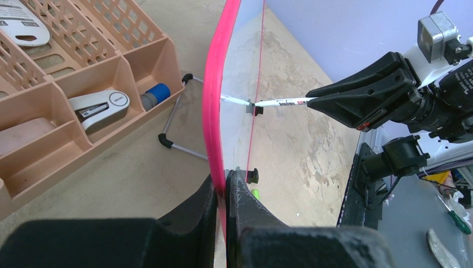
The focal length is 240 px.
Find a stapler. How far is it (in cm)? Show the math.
Position in the image: (101, 107)
Opposite edges: (95, 93), (110, 123)
Size in pixels = √((110 - 95)² + (123 - 93)²) = 34 px
Physical size ≈ 3.9 cm
Depth = focal length · physical size / size in pixels = 240 · 3.9 / 34 = 27.5 cm
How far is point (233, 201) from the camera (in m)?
0.095
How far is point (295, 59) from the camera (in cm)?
72.9
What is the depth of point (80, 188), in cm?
27.4
